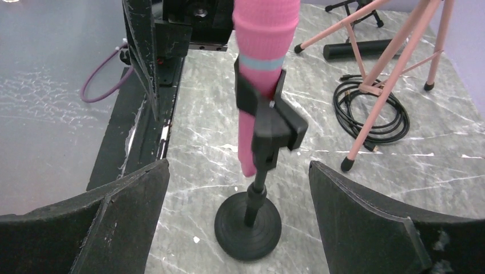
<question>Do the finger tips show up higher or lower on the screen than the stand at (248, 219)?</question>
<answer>higher</answer>
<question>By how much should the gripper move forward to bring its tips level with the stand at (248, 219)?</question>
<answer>6.6 cm</answer>
